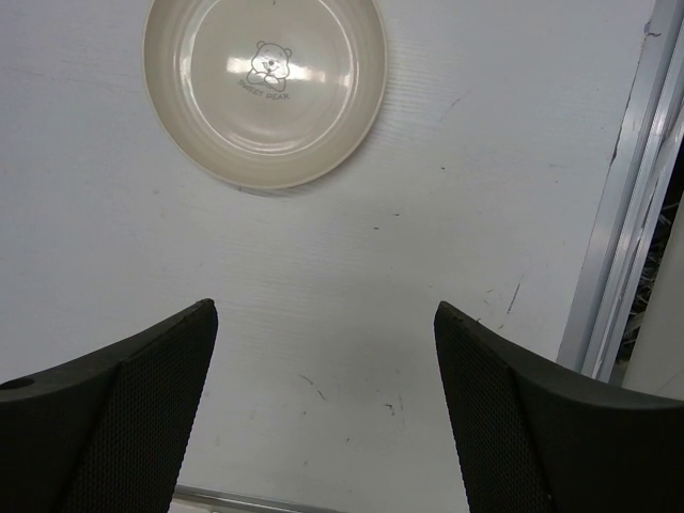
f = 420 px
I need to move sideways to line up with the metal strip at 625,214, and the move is 265 mm right.
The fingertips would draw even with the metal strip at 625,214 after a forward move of 194 mm.
